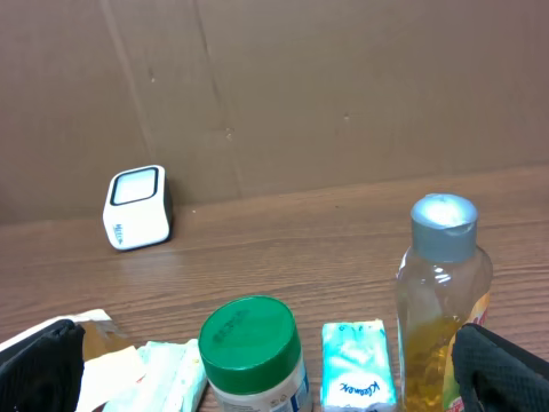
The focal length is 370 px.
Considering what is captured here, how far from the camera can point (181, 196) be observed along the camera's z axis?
2.215ft

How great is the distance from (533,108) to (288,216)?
390 mm

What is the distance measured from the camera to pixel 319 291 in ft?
1.284

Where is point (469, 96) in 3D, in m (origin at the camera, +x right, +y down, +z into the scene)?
(0.285, -0.159, 0.536)

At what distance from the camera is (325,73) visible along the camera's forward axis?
0.547 meters

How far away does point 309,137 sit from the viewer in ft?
1.950

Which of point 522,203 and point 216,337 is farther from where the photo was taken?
point 522,203

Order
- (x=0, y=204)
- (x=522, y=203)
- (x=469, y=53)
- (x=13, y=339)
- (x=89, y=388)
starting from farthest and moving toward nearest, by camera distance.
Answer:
1. (x=0, y=204)
2. (x=469, y=53)
3. (x=522, y=203)
4. (x=13, y=339)
5. (x=89, y=388)

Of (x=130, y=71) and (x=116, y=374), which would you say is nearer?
(x=116, y=374)

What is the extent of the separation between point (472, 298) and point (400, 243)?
0.855ft

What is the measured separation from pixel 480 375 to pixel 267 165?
21.85 inches

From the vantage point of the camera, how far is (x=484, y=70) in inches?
20.38

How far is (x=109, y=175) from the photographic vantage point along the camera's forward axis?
67.5cm

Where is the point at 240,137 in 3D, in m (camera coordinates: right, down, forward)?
(-0.055, -0.112, 0.609)

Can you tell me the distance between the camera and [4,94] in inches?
24.85

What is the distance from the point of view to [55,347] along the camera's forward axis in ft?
0.276

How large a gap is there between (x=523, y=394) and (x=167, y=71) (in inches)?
23.66

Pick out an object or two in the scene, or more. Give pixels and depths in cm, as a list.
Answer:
- wall (371, 80): 54.3 cm
